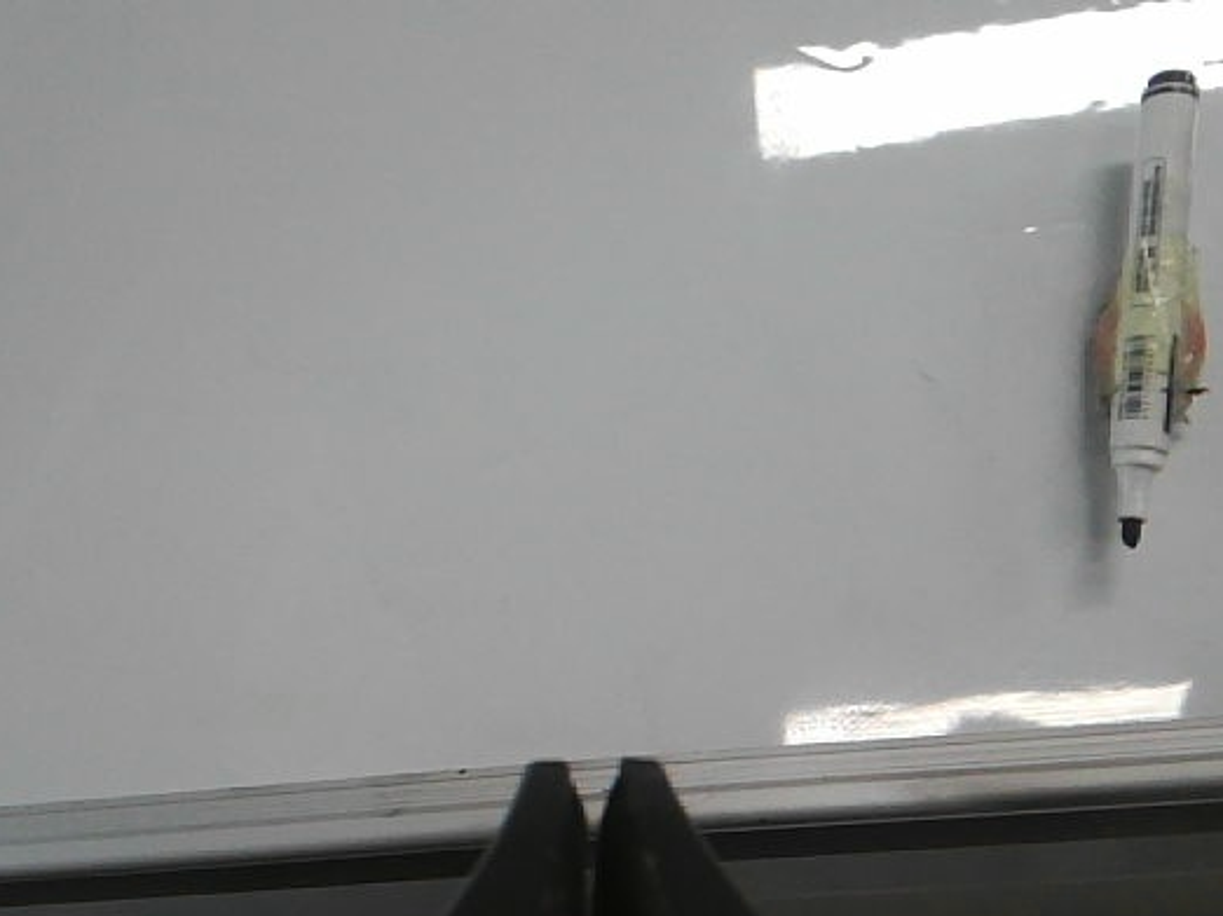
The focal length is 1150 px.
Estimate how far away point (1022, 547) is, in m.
0.325
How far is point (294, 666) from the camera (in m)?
0.335
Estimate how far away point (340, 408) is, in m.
0.354
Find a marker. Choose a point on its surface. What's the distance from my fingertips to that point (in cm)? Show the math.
Where the fingertips would meet: at (587, 843), depth ≈ 11.6 cm
Marker: at (1156, 368), depth ≈ 31.4 cm
Forward = object depth − fingertip depth = 31.4 − 11.6 = 19.8 cm
Right of the fingertips ≈ 15.2 cm
Down from the fingertips ≈ -7.2 cm
Total distance = √(forward² + right² + down²) = √(19.8² + 15.2² + (-7.2)²) = 26.0 cm
